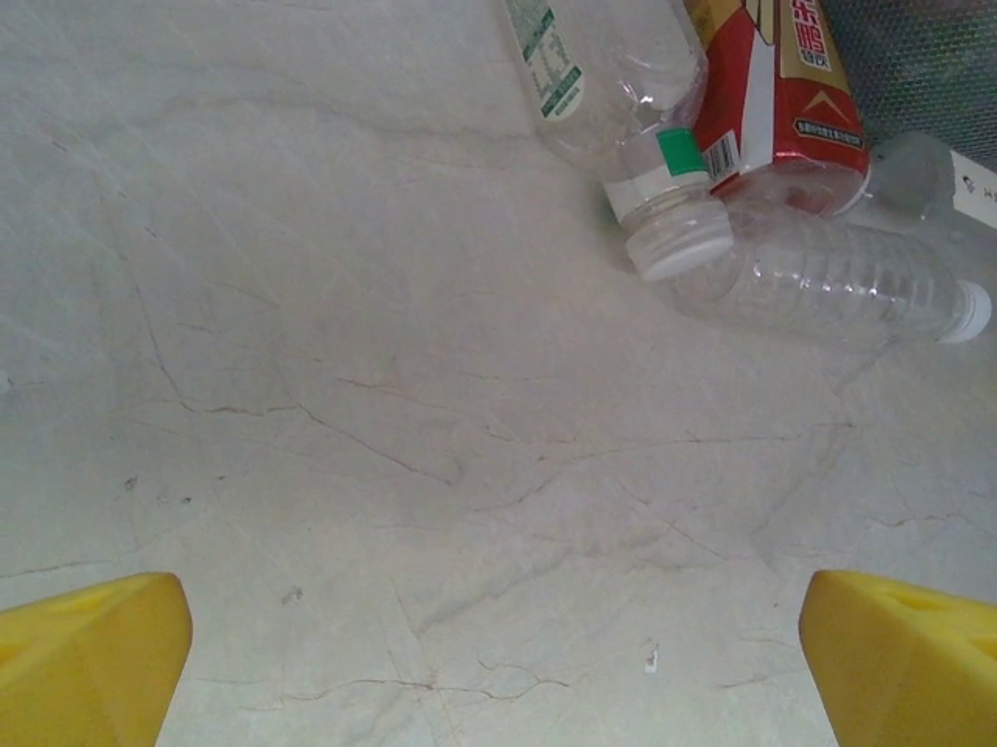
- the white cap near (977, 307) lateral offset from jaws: 23 centimeters to the right
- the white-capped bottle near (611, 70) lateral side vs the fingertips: right
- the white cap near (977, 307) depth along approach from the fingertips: 21 centimeters
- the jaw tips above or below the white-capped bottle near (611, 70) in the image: below
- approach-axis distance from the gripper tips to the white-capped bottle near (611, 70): 19 centimeters
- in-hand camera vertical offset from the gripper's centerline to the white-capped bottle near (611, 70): 8 centimeters up
